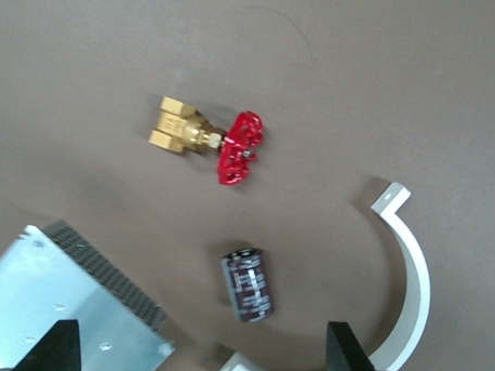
- To carry the red-handled brass valve at (203, 136) over to the white bracket at (410, 279), should the arm head toward the left side of the frame? Return JSON.
- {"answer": "no"}
- From the camera's angle, does the red-handled brass valve at (203, 136) head right if it's pushed away from the white bracket at (410, 279)? Return JSON.
- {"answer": "no"}
- When the grey metal box at (85, 304) is dragged toward the photo's centre, which side of it leads, left or right? Return JSON.
- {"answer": "right"}
